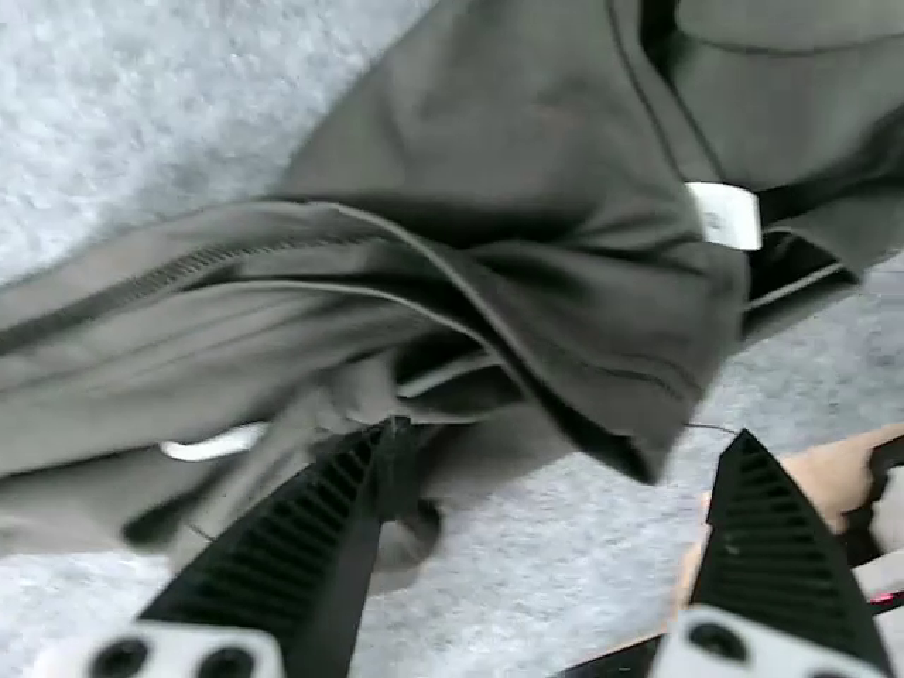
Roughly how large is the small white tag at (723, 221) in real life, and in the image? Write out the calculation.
Real span: about 1.6 cm
Edges: (723, 184), (723, 245)
Span in pixels = 245 - 184 = 61 px
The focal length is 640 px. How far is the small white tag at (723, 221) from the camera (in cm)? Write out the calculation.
Depth = focal length * real span / span in pixels = 640 * 1.6 / 61 = 16.8 cm
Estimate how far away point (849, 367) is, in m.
0.20
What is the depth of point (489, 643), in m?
0.26
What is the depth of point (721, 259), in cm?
17.4
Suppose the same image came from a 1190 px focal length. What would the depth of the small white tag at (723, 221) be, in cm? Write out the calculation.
Depth = focal length * real span / span in pixels = 1190 * 1.6 / 61 = 31.2 cm
